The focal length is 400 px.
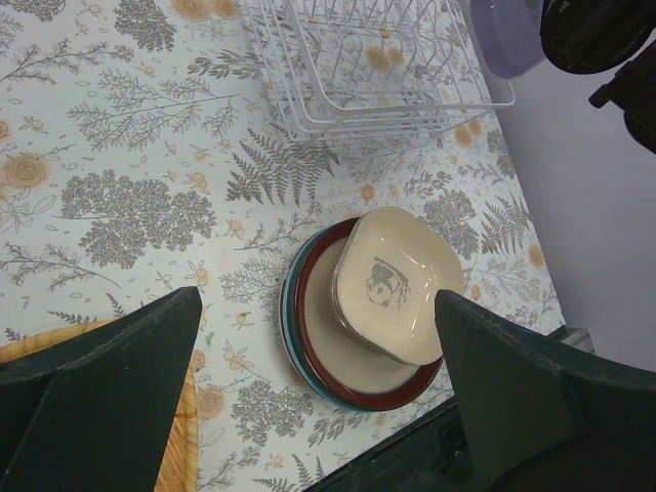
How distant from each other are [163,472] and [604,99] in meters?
0.40

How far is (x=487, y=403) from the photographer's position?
0.10m

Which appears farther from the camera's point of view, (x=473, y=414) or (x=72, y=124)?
(x=72, y=124)

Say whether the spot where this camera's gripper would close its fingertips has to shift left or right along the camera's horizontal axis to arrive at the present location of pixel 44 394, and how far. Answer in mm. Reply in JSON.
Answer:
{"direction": "left", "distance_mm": 45}

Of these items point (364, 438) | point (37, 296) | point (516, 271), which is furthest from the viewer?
point (516, 271)

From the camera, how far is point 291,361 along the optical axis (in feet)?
1.28

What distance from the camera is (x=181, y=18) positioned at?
42.8cm

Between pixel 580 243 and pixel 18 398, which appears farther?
pixel 580 243

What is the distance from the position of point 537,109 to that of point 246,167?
21.01 inches

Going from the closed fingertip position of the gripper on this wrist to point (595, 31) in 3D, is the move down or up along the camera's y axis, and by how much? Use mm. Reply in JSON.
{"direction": "up", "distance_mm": 146}

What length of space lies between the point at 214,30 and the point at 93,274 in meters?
0.30

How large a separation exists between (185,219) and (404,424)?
0.34 metres

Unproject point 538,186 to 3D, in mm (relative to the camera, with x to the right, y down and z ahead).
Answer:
(385, -112, 702)

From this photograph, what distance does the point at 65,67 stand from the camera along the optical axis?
0.36 metres

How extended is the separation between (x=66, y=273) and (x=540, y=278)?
0.67 meters

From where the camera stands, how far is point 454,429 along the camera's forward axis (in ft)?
1.63

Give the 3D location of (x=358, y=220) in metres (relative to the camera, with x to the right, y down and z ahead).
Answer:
(0.038, -0.029, 0.400)

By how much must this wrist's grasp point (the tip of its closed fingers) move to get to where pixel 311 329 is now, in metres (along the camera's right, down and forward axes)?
(-0.007, 0.060, 0.245)

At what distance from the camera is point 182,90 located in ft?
1.35

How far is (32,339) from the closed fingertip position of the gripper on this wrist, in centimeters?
25.2

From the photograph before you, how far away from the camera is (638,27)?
0.23 m

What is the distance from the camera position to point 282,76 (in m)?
0.48

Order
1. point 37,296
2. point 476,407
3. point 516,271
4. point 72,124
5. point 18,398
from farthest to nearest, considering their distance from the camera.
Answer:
1. point 516,271
2. point 72,124
3. point 37,296
4. point 476,407
5. point 18,398

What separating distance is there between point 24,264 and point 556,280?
2.520 ft

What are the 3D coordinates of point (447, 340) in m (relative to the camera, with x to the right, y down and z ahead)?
(0.043, 0.031, 0.136)

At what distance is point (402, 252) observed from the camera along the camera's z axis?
44.7cm
